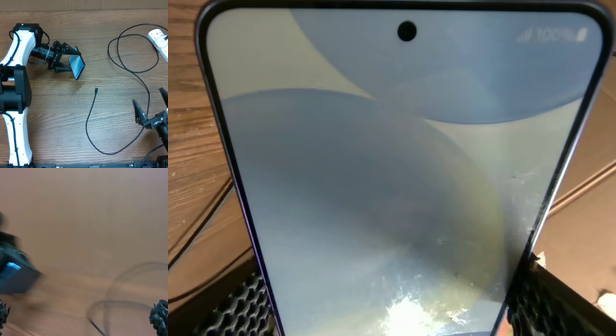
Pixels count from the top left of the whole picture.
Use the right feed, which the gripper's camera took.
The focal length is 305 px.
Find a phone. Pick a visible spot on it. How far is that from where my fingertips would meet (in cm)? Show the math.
Where the fingertips would meet: pixel (374, 276), depth ~ 9.5 cm
Phone: pixel (404, 177), depth ~ 7.1 cm
Forward = object depth - fingertip depth = 7.1 - 9.5 = -2.4 cm
Right of the fingertips ~ 0.7 cm
Down from the fingertips ~ -3.2 cm
Distance = sqrt(forward**2 + right**2 + down**2) = sqrt((-2.4)**2 + 0.7**2 + (-3.2)**2) = 4.1 cm
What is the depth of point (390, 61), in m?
0.06
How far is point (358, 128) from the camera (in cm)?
6.5
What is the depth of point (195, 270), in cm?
33.1
